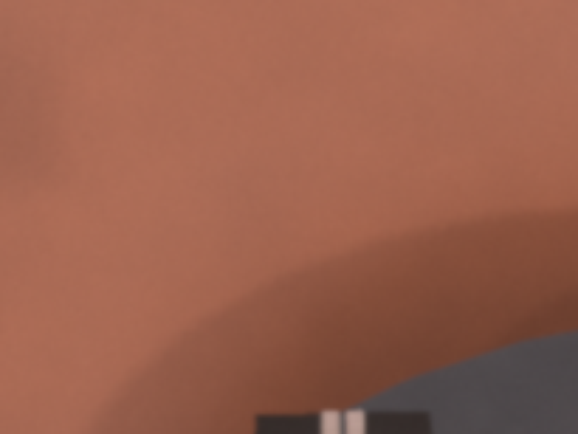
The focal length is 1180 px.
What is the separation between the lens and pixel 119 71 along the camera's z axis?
0.168 metres

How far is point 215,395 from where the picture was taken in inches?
8.10

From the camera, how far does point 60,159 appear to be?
0.583 ft

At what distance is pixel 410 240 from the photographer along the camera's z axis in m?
0.184
